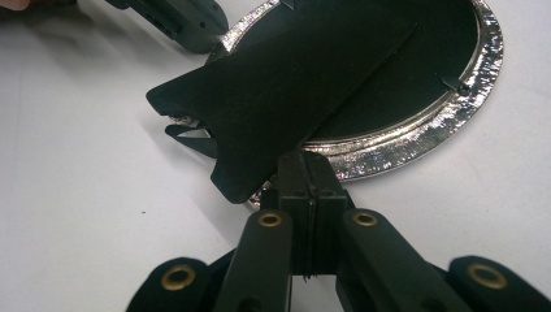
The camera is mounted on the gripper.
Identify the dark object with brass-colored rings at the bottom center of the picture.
It is a dark gripper, probably the one the camera is mounted on.

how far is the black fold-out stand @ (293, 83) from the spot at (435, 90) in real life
5.6 cm.

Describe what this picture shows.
A dark gripper reaches toward a rounded black object with a shiny silver rim and a black flap on its back, which looks like a face-down picture frame on a white surface.

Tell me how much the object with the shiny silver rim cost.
I can't tell its price from the photo.

